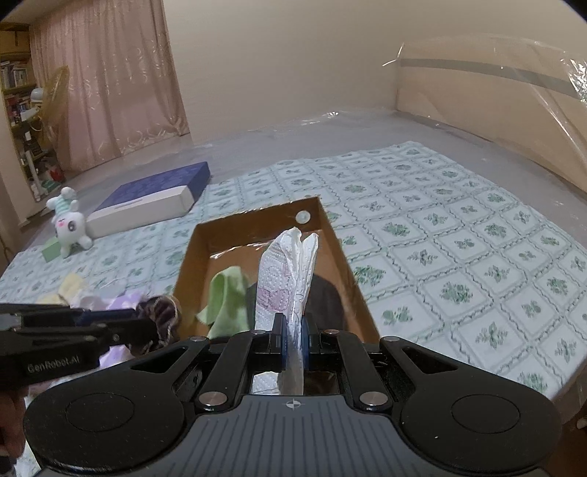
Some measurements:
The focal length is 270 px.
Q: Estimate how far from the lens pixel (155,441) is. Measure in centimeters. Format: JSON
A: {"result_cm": 4.3}
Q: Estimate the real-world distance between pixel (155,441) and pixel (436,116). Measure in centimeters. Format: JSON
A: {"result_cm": 153.9}
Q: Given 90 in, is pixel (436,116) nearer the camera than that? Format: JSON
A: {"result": true}
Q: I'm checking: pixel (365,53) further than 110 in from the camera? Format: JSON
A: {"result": false}
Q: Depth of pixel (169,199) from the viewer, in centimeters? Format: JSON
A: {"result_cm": 62.1}
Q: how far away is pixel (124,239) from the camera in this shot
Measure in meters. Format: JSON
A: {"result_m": 0.615}
